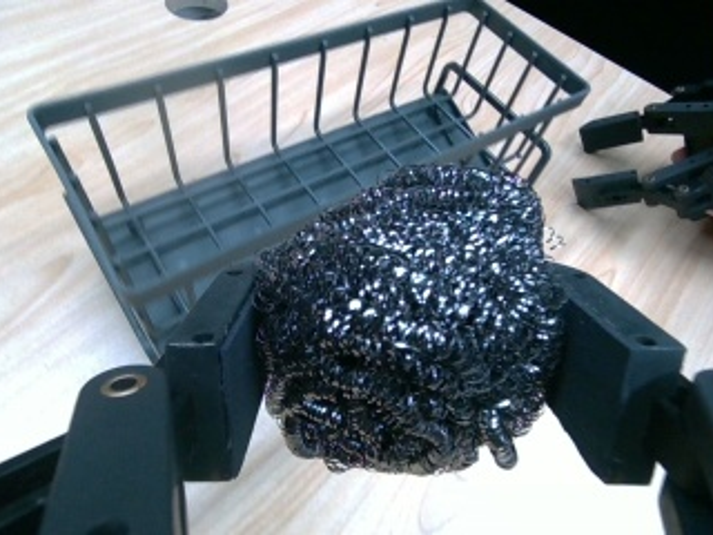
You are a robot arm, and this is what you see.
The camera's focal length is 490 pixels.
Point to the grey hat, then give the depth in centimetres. I can't spot any grey hat.
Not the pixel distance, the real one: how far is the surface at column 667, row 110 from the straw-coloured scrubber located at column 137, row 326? I can't find the straw-coloured scrubber in this picture.
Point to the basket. column 304, row 168
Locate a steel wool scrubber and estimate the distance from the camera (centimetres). column 411, row 319, 6.9 centimetres
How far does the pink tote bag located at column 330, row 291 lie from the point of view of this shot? I don't see any pink tote bag in this image.
